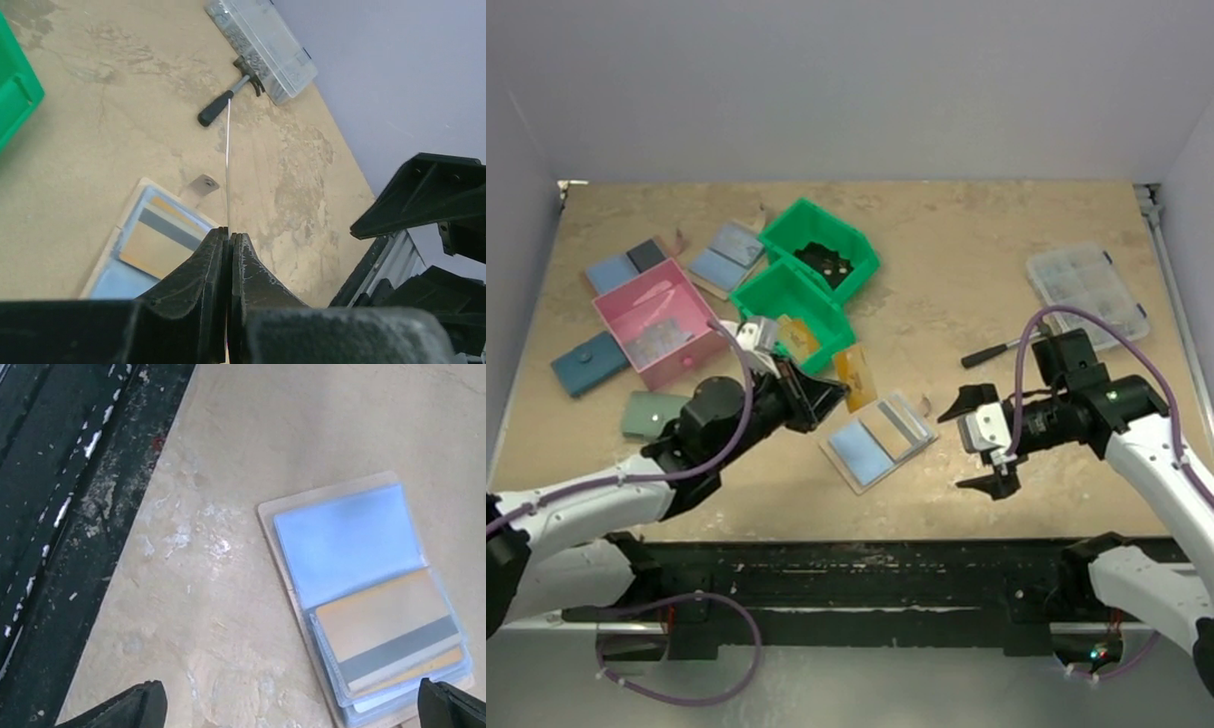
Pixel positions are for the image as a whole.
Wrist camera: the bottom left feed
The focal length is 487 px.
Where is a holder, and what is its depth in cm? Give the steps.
Location: (341, 541)
Edges: (303, 636), (441, 585)
Size in pixels = √((441 − 303)² + (636 − 585)²) = 147 px
True size ≈ 9.8 cm
Depth = focal length × true size / size in pixels = 487 × 9.8 / 147 = 32.5 cm
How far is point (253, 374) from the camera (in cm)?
33.1
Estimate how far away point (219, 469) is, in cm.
30.9
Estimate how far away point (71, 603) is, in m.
0.266
